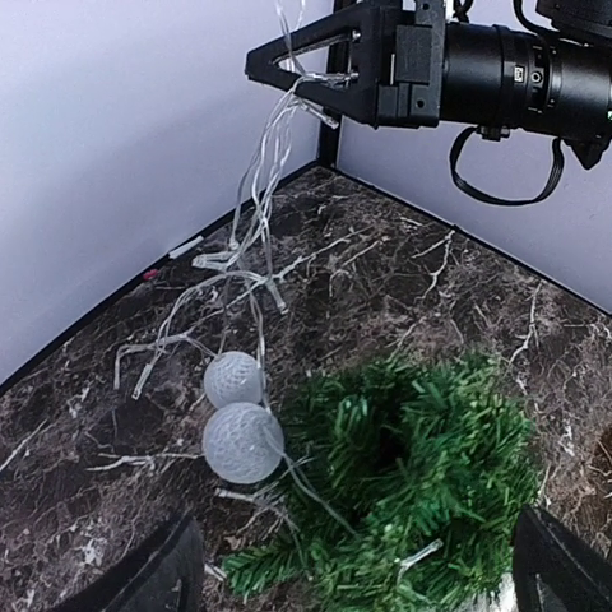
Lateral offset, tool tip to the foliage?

Taken left-right from the claw, the foliage is located 2.5cm to the right.

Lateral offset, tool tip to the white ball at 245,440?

Taken left-right from the claw, the white ball at 245,440 is located 6.8cm to the left.

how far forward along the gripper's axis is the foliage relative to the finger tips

In the gripper's forward direction, the gap from the tips to the foliage measures 7.5cm.

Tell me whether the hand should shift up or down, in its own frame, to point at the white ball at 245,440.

In the gripper frame, the vertical direction toward the white ball at 245,440 is down.

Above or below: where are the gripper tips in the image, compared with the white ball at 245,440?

The gripper tips appear below the white ball at 245,440 in the image.

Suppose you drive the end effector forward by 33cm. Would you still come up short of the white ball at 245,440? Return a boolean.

false

